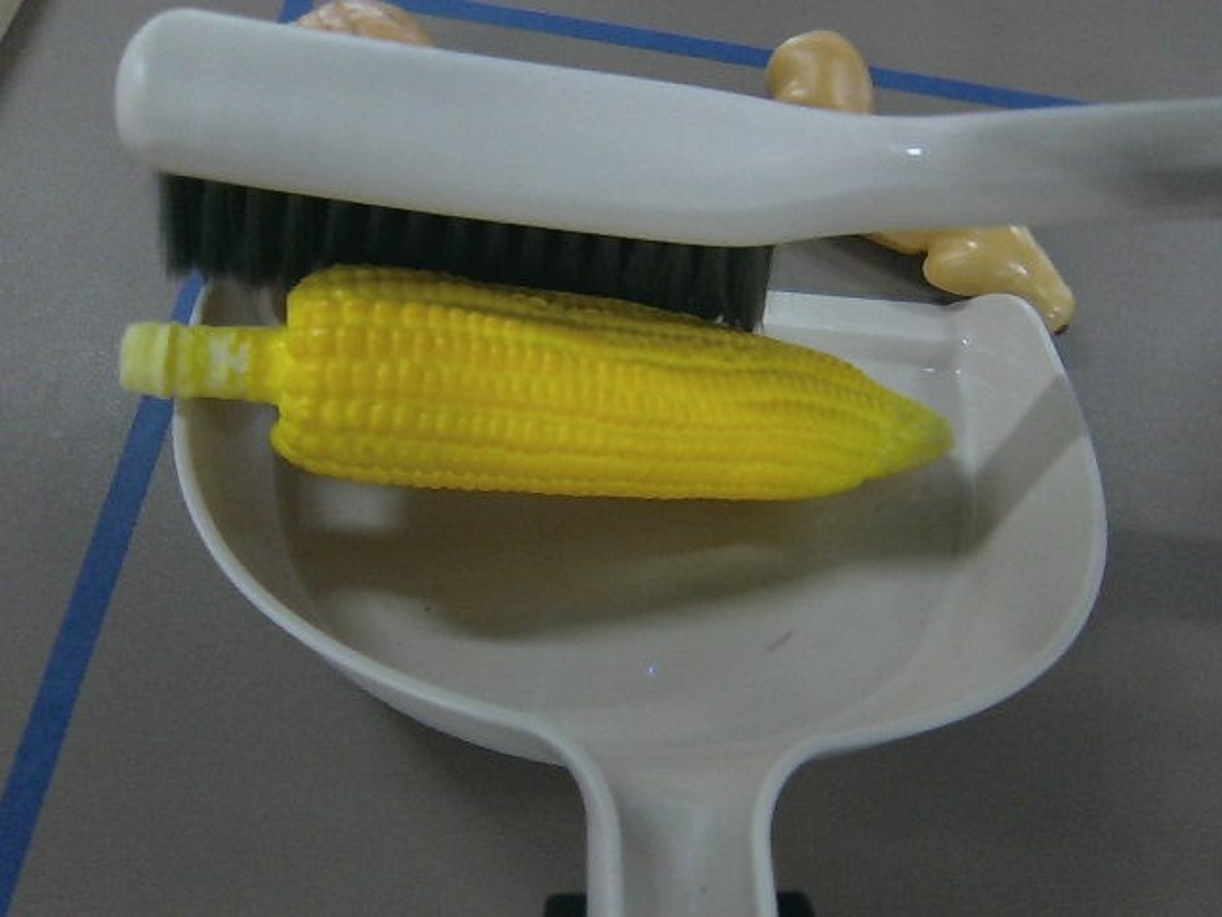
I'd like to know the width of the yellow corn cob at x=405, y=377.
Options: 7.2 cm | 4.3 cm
4.3 cm
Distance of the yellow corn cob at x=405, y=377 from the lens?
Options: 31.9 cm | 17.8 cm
17.8 cm
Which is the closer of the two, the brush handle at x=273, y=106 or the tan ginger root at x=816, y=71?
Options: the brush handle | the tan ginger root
the brush handle
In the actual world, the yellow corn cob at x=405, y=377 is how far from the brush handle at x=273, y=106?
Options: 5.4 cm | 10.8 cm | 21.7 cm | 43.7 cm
5.4 cm
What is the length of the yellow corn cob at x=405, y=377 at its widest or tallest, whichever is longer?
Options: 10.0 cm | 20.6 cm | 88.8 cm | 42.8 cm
20.6 cm
